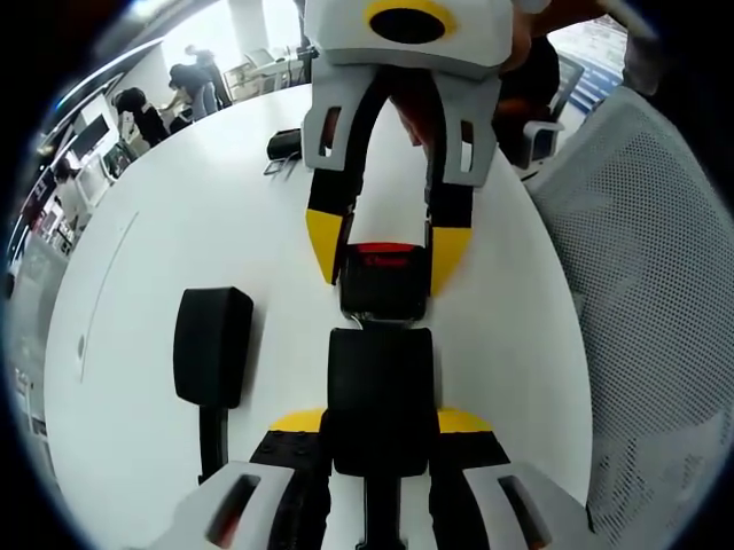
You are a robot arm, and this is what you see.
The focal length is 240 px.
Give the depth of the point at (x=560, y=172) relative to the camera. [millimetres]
Looks like 173 millimetres.

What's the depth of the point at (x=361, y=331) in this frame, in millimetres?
110 millimetres, roughly.

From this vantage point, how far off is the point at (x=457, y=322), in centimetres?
Looks like 14.5 centimetres.

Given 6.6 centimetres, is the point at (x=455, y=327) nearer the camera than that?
no

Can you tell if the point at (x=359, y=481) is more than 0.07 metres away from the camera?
yes

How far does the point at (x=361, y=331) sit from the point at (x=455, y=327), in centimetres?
They're about 6.5 centimetres apart.

